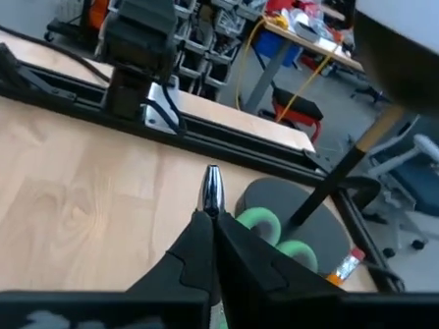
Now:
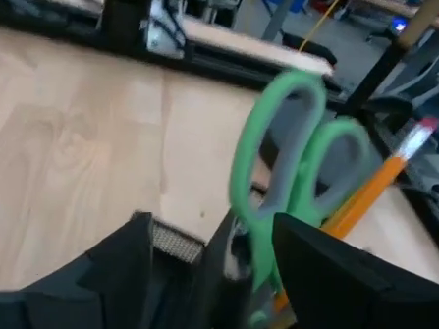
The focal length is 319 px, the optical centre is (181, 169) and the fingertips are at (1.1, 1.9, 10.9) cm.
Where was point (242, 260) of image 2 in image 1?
out of view
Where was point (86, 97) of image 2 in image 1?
[88, 171]
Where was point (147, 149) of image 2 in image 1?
[139, 224]
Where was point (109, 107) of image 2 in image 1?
[107, 181]
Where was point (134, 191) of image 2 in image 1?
[124, 265]
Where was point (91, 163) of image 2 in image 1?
[88, 237]
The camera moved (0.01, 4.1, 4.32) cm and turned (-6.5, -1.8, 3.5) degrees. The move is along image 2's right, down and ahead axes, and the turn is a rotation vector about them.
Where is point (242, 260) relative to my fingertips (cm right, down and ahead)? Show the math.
In image 1: out of view, so can't triangulate
Estimated depth ≈ 12.9 cm
Right of the camera = (x − centre x) × depth ÷ focal length = (242 − 181) × 12.9 ÷ 319 = 2.5 cm
Down from the camera = (y − centre y) × depth ÷ focal length = (260 − 169) × 12.9 ÷ 319 = 3.7 cm
Offset = (right, down, depth) − fingertips = (2.5, 3.7, 12.9) − (1.1, 1.9, 10.9) = (1.4, 1.8, 2.0) cm
Between the fingers? no
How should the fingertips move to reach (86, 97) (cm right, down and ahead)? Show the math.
In image 1: (88, 171)
Lens distortion: small
Corrected for the turn = (88, 171) rotated by (6.5, 1.8, -3.5) degrees = (98, 140)
Parallax in y = 140 − 97 = 43 px
Pixels from centre = 140 − 169 = -29 px
Depth = (focal length × move down − pixels from centre × move ahead) ÷ parallax = (319 × 4.1 − (-29) × 4.32) ÷ 43 = (1307.9 − (-125.28)) ÷ 43 = 1433.18 ÷ 43 = 33.3 cm
Right of the camera = (x − centre x) × depth ÷ focal length = (86 − 181) × 33.3 ÷ 319 = -9.9 cm
Down from the camera = (y − centre y) × depth ÷ focal length = (97 − 169) × 33.3 ÷ 319 = -7.5 cm
Offset = (right, down, depth) − fingertips = (-9.9, -7.5, 33.3) − (1.1, 1.9, 10.9) = (-11.0, -9.4, 22.4) cm
Between the fingers? no
